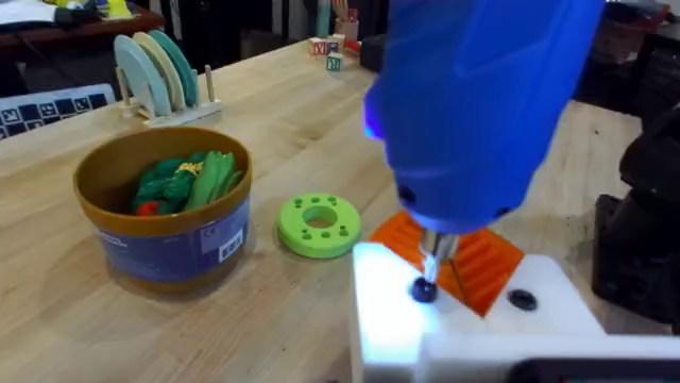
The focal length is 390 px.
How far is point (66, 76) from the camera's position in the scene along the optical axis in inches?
51.96

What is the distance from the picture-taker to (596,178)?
58.4cm

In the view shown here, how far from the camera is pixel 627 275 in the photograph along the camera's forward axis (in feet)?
1.292

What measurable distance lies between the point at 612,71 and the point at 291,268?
182.2 centimetres

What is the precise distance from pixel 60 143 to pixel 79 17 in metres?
0.974

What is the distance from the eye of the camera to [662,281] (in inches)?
15.28

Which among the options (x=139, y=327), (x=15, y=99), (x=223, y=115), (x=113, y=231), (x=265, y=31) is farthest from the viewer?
(x=265, y=31)

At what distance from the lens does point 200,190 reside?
1.048 ft

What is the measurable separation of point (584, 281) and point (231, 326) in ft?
1.170

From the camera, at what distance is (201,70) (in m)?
2.605

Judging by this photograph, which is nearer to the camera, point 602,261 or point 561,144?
point 602,261

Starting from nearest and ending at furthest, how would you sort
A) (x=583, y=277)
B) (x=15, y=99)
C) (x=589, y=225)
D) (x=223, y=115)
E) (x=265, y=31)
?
1. (x=583, y=277)
2. (x=589, y=225)
3. (x=223, y=115)
4. (x=15, y=99)
5. (x=265, y=31)

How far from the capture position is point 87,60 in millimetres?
1344

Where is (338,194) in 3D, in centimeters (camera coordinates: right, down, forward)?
(0.2, -0.2, 48.3)

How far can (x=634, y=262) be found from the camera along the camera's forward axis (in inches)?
16.01

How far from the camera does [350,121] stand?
650 mm

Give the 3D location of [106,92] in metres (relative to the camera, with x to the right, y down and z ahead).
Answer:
(-0.836, -0.375, 1.405)

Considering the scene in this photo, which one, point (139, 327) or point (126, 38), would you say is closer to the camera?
point (139, 327)

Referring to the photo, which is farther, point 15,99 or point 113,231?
point 15,99

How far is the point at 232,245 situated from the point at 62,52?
4.471 ft

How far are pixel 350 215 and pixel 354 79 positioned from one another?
47.2cm

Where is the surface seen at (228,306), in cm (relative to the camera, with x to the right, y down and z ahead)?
(-9.4, 9.6, 33.5)

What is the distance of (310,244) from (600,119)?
0.707m
